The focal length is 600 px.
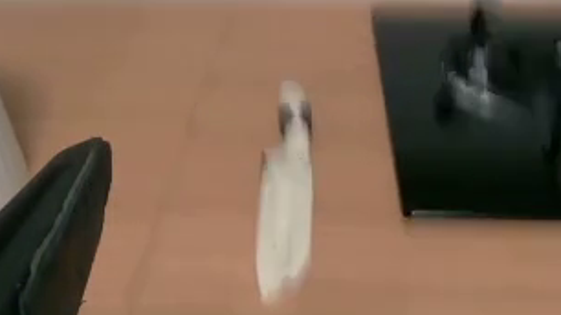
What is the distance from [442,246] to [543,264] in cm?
7.5

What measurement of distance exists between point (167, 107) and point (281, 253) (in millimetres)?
249

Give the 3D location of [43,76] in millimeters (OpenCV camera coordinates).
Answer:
(-266, -92, 679)

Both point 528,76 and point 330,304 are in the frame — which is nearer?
point 330,304

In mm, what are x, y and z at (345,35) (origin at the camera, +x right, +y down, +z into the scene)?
(83, -154, 755)

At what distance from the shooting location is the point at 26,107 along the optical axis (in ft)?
2.056

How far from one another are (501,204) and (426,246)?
0.085 metres

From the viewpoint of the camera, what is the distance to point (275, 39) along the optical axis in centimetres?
74.9

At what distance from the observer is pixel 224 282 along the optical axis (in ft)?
1.433

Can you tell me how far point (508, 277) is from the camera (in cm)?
43.5

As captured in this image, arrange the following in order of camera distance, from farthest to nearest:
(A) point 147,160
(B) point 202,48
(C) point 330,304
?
(B) point 202,48
(A) point 147,160
(C) point 330,304

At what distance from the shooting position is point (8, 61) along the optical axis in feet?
2.326

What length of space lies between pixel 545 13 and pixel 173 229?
0.611 meters

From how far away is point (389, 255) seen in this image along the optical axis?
455 mm

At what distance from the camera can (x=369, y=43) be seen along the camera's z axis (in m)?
0.740

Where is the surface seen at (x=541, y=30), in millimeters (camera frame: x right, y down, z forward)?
(322, -157, 730)

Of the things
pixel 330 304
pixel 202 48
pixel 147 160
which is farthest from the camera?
pixel 202 48

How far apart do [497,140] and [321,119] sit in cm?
17.1

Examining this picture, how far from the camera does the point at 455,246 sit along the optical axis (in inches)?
18.13

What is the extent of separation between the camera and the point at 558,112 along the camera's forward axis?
1.960 ft

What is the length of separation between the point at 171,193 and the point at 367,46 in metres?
0.337

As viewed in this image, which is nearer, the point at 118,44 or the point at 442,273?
the point at 442,273
